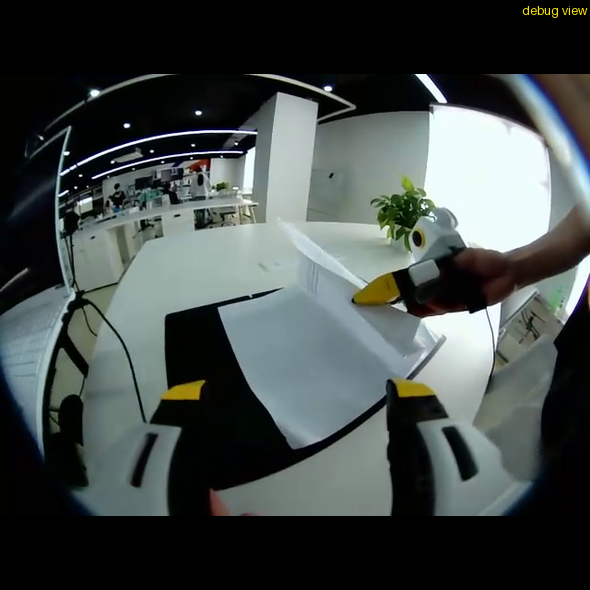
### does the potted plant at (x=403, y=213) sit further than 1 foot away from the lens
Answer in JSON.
{"result": true}

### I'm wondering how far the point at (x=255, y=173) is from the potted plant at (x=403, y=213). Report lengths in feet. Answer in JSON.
{"result_ft": 8.9}

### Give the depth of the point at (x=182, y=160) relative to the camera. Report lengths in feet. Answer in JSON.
{"result_ft": 15.2}

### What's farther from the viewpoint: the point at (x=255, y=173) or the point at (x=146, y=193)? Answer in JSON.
{"result": "point at (x=146, y=193)"}

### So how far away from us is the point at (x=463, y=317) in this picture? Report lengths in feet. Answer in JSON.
{"result_ft": 1.3}

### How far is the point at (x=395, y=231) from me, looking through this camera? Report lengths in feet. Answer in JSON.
{"result_ft": 2.6}

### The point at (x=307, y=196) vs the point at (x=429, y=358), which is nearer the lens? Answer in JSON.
{"result": "point at (x=429, y=358)"}

